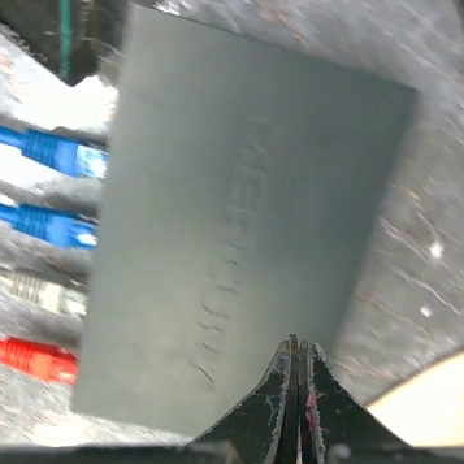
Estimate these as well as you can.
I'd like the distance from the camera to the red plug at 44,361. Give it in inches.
8.3
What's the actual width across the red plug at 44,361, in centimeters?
1.4
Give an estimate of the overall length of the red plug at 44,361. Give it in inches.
1.3
